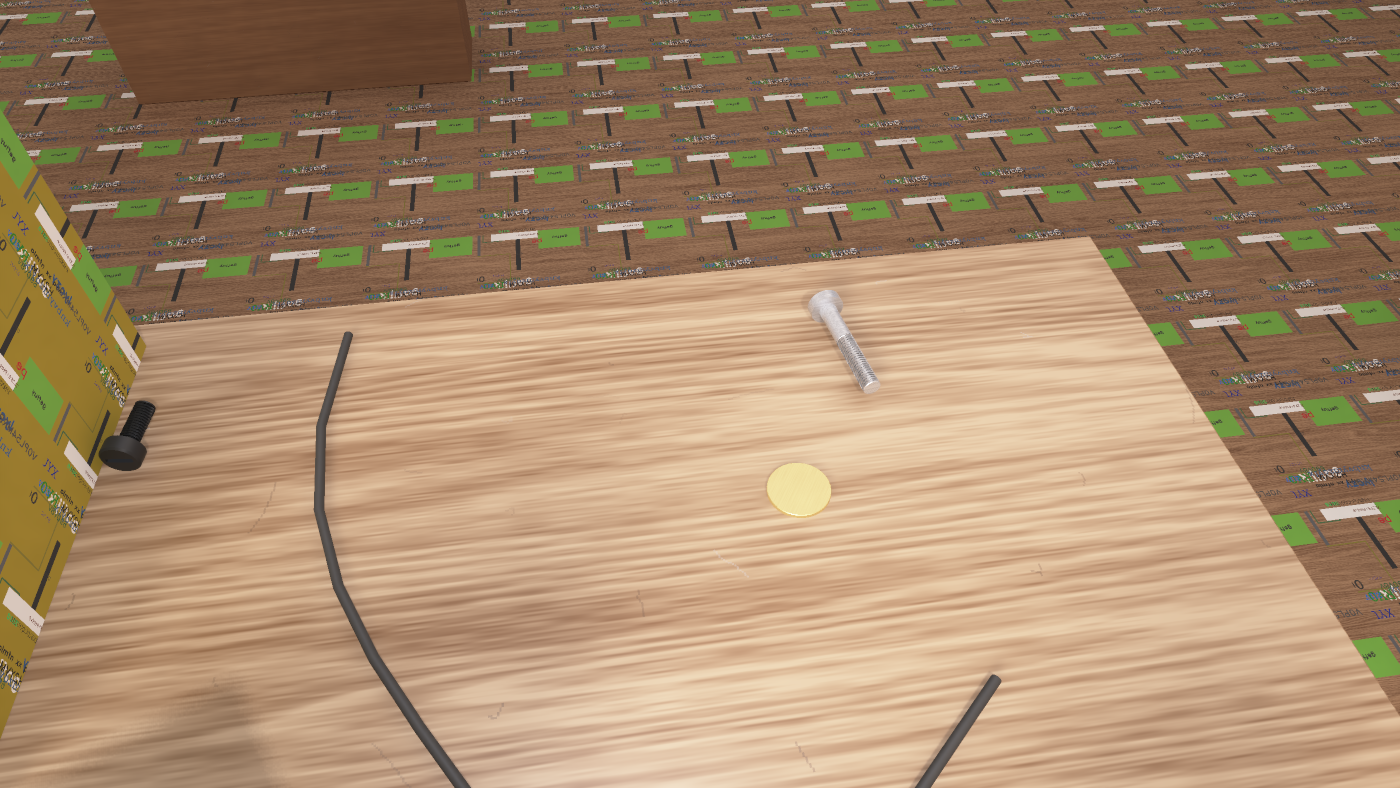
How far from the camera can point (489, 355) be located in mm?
419

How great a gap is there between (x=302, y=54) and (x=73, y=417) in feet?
5.72

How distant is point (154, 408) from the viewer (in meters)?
0.39

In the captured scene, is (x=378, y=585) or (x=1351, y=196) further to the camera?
(x=1351, y=196)

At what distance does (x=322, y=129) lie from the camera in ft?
6.08

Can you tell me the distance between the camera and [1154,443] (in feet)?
1.28

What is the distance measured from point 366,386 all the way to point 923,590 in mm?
243

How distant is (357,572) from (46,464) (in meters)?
0.12

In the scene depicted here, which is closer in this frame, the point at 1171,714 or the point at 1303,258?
the point at 1171,714

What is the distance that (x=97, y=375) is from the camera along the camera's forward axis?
0.38 metres

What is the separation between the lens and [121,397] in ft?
1.30

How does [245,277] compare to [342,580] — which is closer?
[342,580]

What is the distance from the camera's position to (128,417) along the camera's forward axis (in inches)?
14.98

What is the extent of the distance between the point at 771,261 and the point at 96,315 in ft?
4.25

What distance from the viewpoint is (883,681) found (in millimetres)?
321

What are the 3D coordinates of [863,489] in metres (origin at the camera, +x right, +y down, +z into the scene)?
(0.064, 0.037, 0.373)

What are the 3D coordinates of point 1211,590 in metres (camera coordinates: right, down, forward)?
(0.185, 0.071, 0.345)

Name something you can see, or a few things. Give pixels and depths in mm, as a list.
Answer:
- bolt [843,337]: 413 mm
